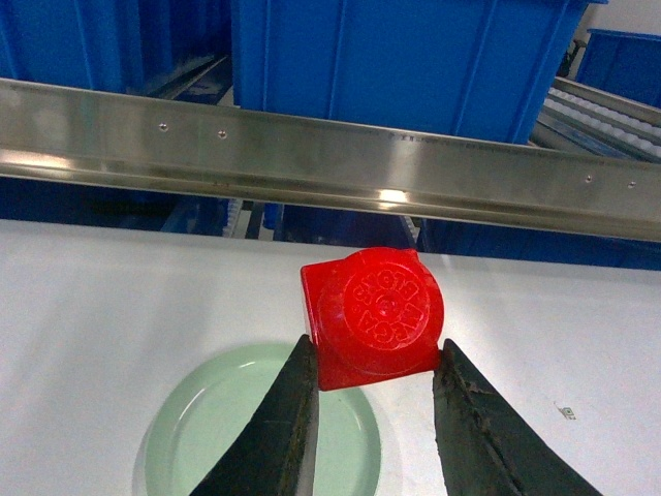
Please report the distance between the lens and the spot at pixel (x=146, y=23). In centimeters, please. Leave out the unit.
41.3
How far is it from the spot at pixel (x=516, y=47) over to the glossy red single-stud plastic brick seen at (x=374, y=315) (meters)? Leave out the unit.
0.408
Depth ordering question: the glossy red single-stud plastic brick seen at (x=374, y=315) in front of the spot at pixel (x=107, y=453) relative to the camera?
yep
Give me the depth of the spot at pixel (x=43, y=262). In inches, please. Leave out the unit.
17.9
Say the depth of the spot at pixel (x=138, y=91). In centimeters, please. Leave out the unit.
41.8
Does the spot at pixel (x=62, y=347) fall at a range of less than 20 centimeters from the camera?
nope
